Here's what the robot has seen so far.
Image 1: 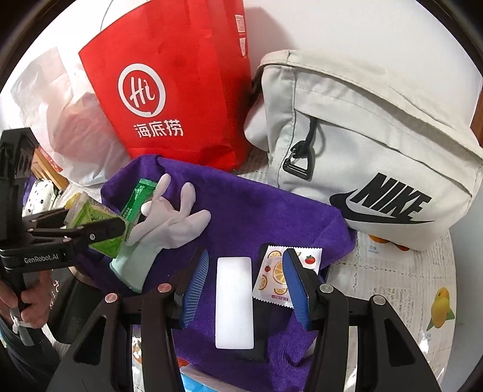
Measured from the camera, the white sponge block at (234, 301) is 132 millimeters away.
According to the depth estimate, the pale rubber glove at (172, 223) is 209 millimeters from the camera.
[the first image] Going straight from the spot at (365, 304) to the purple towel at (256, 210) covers 180 millimeters.
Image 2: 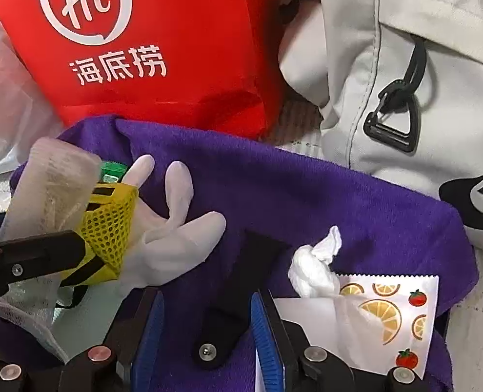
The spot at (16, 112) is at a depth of 253 millimeters.
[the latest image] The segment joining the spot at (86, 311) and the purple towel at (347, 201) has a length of 179 millimeters.
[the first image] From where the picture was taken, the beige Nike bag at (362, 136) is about 132 millimeters away.
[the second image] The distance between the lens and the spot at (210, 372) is 147 millimeters.
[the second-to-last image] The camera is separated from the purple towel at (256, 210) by 235 millimeters.
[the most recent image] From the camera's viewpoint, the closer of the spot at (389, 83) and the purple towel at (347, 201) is the spot at (389, 83).
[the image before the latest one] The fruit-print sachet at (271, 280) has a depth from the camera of 180 millimeters.
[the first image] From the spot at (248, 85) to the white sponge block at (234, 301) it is 272 millimeters.
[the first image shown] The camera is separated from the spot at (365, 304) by 64 millimeters.
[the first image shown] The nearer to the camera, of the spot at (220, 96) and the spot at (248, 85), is the spot at (220, 96).
